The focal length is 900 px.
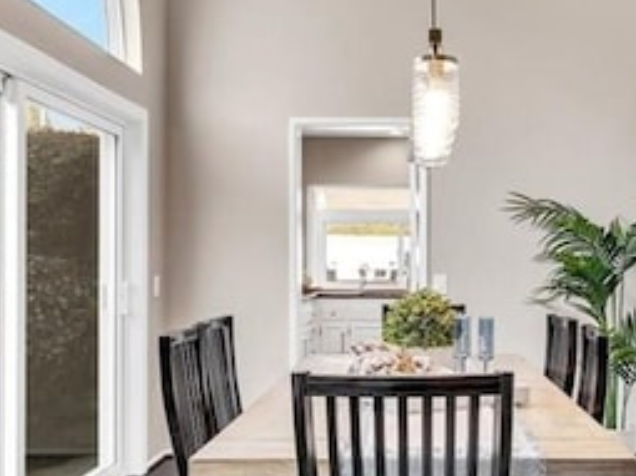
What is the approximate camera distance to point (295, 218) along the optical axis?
18.5ft

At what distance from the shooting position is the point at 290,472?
2123 mm

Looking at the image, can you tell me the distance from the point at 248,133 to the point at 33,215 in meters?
1.83

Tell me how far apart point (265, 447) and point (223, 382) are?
3.65ft

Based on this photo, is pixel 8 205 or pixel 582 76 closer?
pixel 8 205

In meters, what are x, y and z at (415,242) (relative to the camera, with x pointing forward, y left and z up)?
(5.58, -0.62, -0.03)

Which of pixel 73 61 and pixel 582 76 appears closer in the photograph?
pixel 73 61

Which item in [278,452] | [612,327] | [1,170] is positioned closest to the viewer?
[278,452]

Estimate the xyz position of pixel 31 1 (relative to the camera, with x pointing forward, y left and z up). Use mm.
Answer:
(3877, 1161, 973)

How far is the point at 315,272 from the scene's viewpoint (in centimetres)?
901

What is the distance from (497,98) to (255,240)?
1743mm

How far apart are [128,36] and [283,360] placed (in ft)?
6.98

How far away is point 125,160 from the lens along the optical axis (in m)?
5.28

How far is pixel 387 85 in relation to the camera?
18.2ft

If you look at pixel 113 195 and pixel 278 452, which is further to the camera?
pixel 113 195

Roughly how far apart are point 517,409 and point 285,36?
3578mm

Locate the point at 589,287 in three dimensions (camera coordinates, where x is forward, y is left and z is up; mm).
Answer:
(4889, -1529, -281)

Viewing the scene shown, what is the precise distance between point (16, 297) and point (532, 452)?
251cm

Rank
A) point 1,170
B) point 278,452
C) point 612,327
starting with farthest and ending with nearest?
point 612,327 > point 1,170 > point 278,452

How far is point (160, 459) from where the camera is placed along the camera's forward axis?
544 cm

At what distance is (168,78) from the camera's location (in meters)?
5.76

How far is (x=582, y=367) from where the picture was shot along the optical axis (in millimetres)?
3159

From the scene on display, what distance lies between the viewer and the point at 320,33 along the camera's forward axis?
18.5 feet
